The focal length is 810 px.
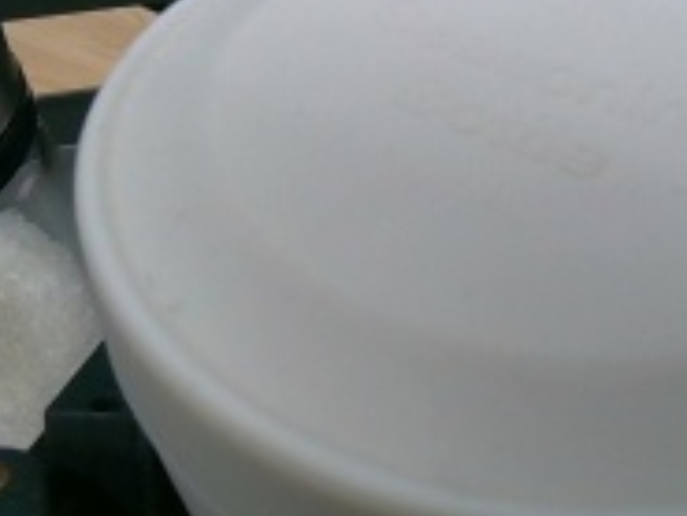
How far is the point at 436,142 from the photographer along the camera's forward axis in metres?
0.061

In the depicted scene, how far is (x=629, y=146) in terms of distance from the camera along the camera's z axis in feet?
0.198

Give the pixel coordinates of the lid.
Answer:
[551,250]

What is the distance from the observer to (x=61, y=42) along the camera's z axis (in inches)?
19.21

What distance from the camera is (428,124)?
0.062 meters

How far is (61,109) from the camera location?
29.1 cm

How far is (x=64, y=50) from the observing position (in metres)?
0.484

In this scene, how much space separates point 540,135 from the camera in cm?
6.1
